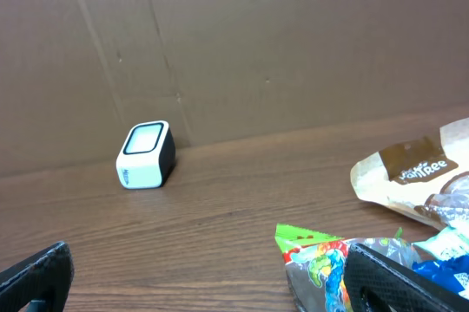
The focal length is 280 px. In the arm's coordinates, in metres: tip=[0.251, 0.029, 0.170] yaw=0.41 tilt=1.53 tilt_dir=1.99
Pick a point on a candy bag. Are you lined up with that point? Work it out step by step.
Candy bag: at (422, 177)
Where the gripper would land if lowered straight down: below the picture
Gap right in the picture ≈ 0.220 m
Gap up in the picture ≈ 0.207 m
Picture right, in the arm's axes = (cos(yaw), sin(yaw)) = (cos(0.41), sin(0.41)) = (0.917, 0.399)
Picture up, in the arm's axes = (-sin(yaw), cos(yaw)) = (-0.399, 0.917)
Move = gap right × picture right + gap up × picture up = 0.220 × (0.917, 0.399) + 0.207 × (-0.399, 0.917) = (0.119, 0.278) m
Goal = tip + move = (0.251, 0.029) + (0.119, 0.278) = (0.370, 0.307) m
Length of the move = √(0.119² + 0.278²) = 0.302 m
Lined up (within 0.02 m)? 0.302 ≥ 0.02, so no
